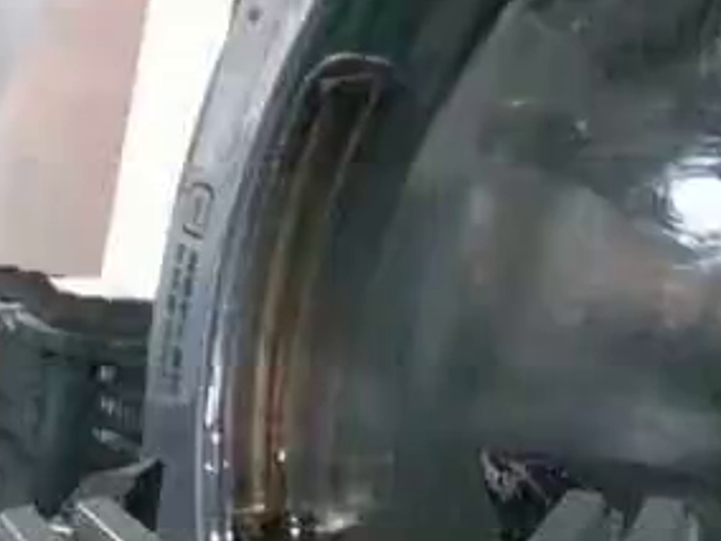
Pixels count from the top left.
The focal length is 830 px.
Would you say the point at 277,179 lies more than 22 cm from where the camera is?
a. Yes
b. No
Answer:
a. Yes
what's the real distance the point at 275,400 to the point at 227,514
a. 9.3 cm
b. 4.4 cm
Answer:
b. 4.4 cm
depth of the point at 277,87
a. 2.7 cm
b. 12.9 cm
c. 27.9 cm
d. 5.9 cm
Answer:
c. 27.9 cm
